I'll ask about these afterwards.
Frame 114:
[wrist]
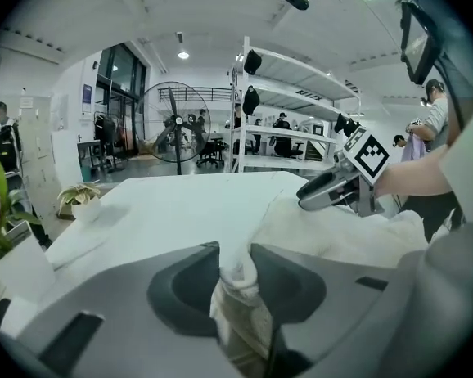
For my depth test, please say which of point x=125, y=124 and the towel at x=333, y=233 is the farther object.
point x=125, y=124

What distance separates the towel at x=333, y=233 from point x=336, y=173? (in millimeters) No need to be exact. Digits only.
117

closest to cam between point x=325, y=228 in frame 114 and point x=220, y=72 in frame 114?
point x=325, y=228 in frame 114

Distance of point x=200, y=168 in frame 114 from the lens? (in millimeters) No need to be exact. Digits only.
2462

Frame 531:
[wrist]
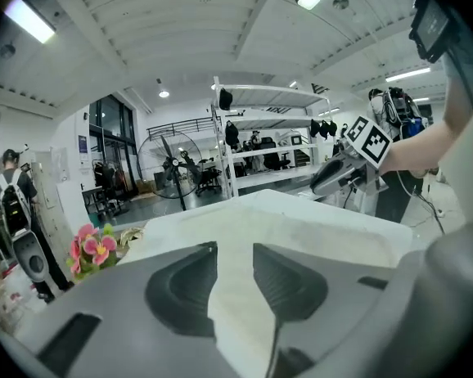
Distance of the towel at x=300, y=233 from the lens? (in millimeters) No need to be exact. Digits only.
295

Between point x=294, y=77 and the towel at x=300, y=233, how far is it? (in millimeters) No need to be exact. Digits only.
3316

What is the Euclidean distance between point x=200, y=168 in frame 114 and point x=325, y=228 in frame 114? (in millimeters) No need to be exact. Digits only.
2499

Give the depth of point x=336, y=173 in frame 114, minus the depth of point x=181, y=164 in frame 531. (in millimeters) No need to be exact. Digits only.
-1119

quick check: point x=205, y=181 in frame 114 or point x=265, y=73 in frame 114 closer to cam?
point x=205, y=181 in frame 114

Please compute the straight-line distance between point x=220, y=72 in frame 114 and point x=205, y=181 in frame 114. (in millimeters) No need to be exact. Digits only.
7757

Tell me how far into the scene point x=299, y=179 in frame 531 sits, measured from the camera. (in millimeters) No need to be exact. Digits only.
3010

